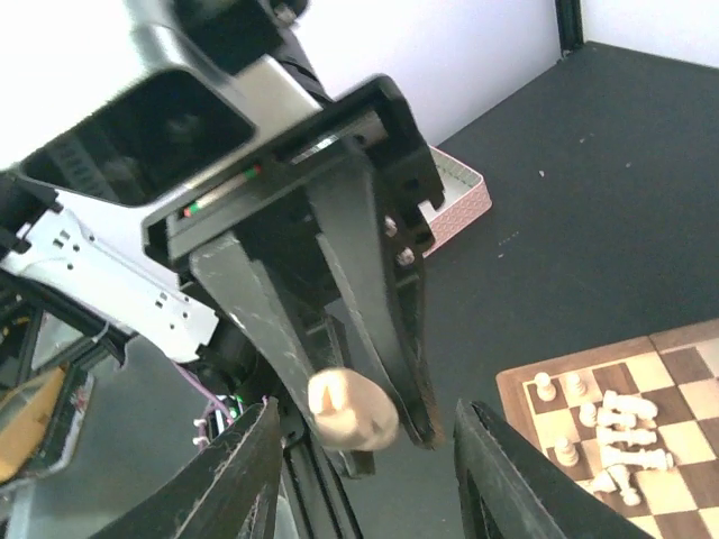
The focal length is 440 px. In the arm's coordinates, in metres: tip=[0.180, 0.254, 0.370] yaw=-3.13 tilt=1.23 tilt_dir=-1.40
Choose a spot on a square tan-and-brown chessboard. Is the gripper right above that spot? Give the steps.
Square tan-and-brown chessboard: at (670, 367)
Going straight down, the gripper lands at: (367, 423)
Gap right in the image ≈ 0.144 m
Gap up in the image ≈ 0.158 m
Image right, in the arm's axes = (cos(yaw), sin(yaw)) = (cos(-3.13), sin(-3.13)) = (-1.000, -0.012)
Image up, in the arm's axes = (-sin(yaw), cos(yaw)) = (0.012, -1.000)
Move = gap right × image right + gap up × image up = 0.144 × (-1.000, -0.012) + 0.158 × (0.012, -1.000) = (-0.142, -0.160) m
Target = tip + move = (0.180, 0.254) + (-0.142, -0.160) = (0.038, 0.094) m
Distance to move = √((-0.142)² + (-0.160)²) = 0.214 m
Lined up (within 0.02 m)? 0.214 ≥ 0.02, so no
